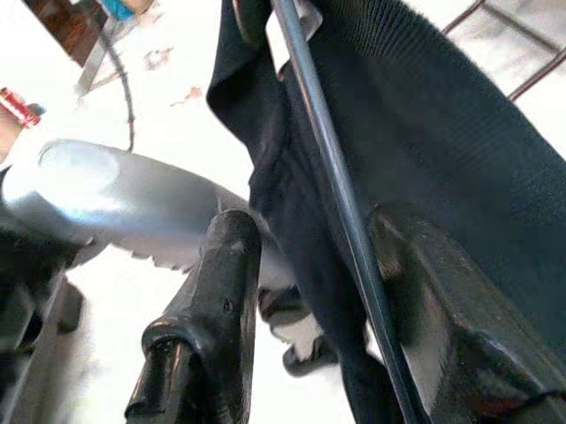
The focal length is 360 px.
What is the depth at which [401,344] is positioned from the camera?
0.076 meters

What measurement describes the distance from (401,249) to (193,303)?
4.4cm

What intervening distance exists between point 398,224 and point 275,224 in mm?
75

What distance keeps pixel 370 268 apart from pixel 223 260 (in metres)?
0.032

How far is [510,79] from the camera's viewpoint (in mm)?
842

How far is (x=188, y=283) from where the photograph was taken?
0.220 ft

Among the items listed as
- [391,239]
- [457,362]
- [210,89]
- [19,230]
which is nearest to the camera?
[457,362]

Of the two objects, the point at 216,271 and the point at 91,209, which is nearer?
the point at 216,271

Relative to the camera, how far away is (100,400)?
2.789 ft

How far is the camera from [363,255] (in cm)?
7.9

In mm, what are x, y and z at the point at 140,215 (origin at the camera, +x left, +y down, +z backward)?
(113, 5, -281)

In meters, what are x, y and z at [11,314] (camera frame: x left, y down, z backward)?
(0.184, 0.071, -0.240)

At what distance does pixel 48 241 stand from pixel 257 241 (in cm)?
24.3

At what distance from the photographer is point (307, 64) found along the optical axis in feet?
0.270

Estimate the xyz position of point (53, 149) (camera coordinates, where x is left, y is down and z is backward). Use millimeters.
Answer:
(174, -45, -268)

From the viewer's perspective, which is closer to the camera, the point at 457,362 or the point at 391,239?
the point at 457,362

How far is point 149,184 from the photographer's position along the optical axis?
290 mm

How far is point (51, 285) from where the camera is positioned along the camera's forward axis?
0.858 ft

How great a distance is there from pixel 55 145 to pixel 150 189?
0.081 m

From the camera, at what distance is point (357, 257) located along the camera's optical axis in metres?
0.080

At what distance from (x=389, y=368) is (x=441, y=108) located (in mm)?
68

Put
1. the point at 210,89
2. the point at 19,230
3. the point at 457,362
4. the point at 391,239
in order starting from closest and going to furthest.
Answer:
the point at 457,362 → the point at 391,239 → the point at 210,89 → the point at 19,230

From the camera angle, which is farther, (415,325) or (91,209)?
(91,209)
